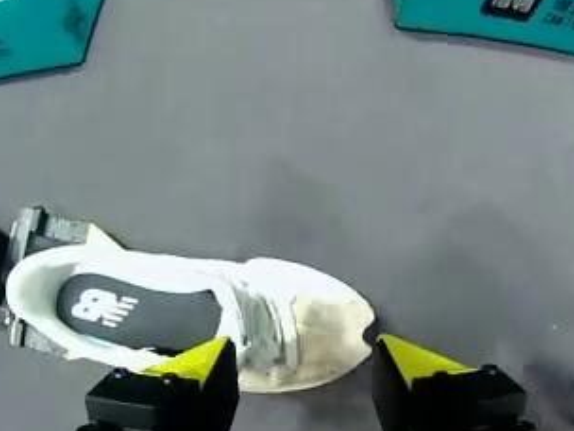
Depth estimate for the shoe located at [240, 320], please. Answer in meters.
Approximately 0.262 m.
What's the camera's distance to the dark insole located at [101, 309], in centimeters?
The depth is 31.2 cm.
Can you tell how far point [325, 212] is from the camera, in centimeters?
Around 35.0 cm.
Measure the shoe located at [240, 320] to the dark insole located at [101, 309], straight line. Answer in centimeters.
I get 13.8 cm.
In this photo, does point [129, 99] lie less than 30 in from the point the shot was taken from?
Yes
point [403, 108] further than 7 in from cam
Yes
